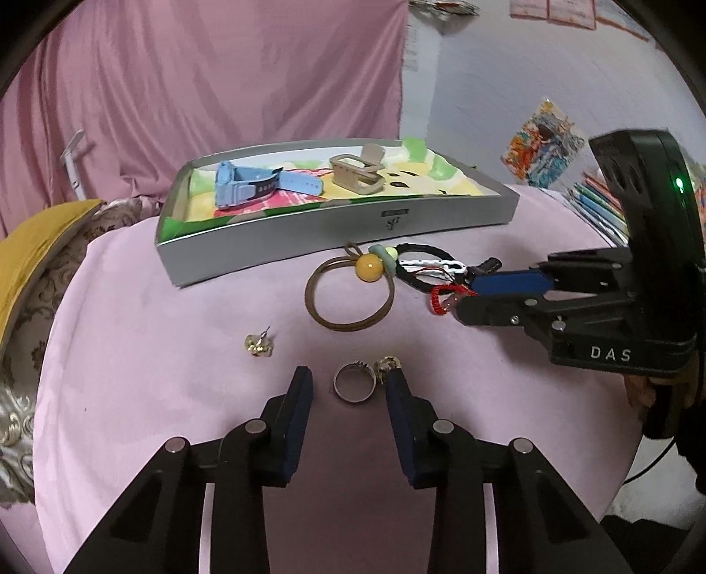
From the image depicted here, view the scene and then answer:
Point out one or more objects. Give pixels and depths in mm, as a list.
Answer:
- pink tabletop (132,353): 122 mm

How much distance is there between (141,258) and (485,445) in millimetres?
260

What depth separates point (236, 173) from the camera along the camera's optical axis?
0.239 m

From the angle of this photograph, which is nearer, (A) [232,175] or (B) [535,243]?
(A) [232,175]

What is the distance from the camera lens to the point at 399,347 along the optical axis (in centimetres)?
14.3

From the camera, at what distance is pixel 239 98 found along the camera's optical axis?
30.52 inches

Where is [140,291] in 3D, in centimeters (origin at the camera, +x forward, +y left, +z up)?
(15.4, 15.1, 1.1)

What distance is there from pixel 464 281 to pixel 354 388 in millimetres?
113

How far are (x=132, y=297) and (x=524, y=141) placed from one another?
116.9cm

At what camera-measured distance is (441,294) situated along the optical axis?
172 mm

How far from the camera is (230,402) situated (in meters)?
0.114

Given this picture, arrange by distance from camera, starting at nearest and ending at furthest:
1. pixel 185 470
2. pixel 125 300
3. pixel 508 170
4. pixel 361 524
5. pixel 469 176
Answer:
pixel 185 470
pixel 361 524
pixel 125 300
pixel 469 176
pixel 508 170

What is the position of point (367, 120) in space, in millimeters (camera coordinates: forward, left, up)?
(1024, -84, 851)

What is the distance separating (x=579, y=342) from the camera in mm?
81

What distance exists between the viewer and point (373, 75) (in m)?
0.860

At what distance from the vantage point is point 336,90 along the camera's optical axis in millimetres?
884

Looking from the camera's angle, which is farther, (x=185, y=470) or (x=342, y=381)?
(x=342, y=381)

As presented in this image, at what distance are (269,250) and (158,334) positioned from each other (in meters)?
0.089
